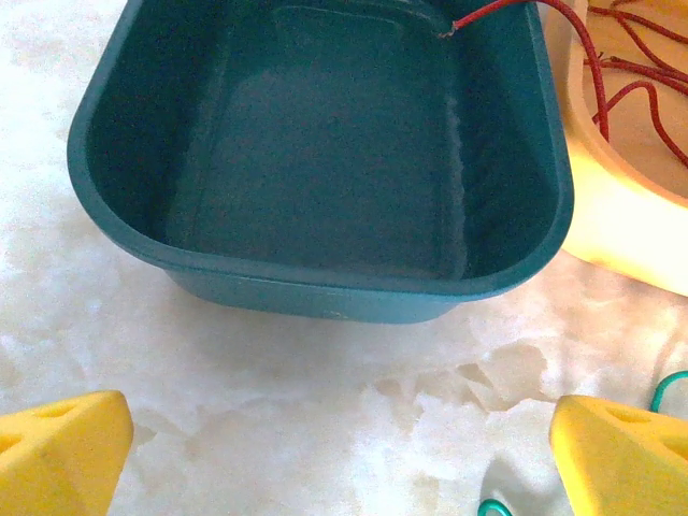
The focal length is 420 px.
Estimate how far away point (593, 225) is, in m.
0.18
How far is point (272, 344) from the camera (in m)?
0.17
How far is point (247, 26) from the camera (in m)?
0.25
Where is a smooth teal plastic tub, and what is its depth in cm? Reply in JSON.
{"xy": [314, 158], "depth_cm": 21.4}
